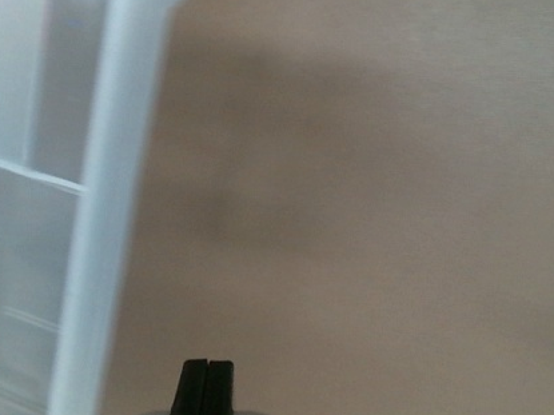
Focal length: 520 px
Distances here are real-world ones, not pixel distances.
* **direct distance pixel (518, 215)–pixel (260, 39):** 0.169 metres
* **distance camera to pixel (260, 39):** 0.286 metres
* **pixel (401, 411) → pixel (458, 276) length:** 0.095 metres
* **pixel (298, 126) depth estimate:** 0.294 metres
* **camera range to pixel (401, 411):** 0.327 metres
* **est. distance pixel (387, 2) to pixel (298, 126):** 0.079 metres
